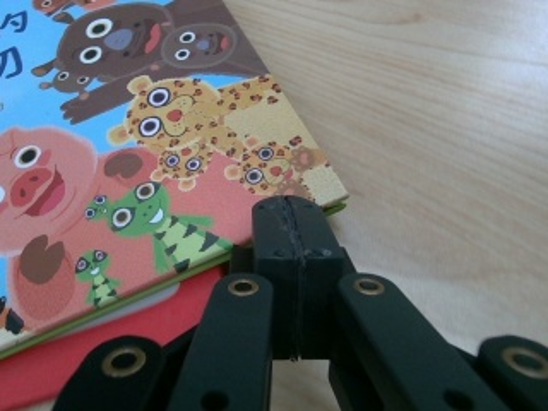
Q1. Tell me the distance from the camera to the point at [393, 230]. (in inches) Answer in a sentence.
A1. The point at [393, 230] appears at a camera distance of 5.0 inches.

Q2. How far apart, point to point, are the point at [141, 256] and the point at [307, 351] (inches)? Answer in a sentence.
A2. The vector from the point at [141, 256] to the point at [307, 351] has a length of 2.0 inches.

Q3. Tell me how far into the scene the point at [528, 336] sits, measured from the camera. (in inches) Answer in a sentence.
A3. By my estimate, the point at [528, 336] is 4.3 inches from the camera.

Q4. Does the point at [415, 381] lie beyond 3 inches of the camera? (Y/N)
A4. N

